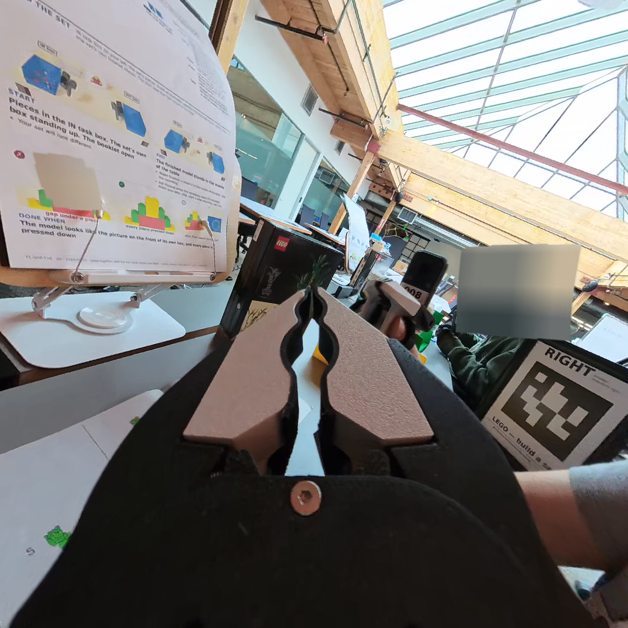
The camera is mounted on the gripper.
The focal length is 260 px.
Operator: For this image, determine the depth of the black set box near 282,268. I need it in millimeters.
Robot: 504 mm from the camera.
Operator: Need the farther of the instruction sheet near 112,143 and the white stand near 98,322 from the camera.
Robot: I think the white stand.
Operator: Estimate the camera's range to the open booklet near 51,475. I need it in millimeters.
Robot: Depth: 243 mm.
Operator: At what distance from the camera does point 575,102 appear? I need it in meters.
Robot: That's 4.779 m.
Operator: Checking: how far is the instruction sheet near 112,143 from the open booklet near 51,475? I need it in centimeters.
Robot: That's roughly 34.7 cm.
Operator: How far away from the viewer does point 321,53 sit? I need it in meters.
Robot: It's roughly 4.738 m from the lens.
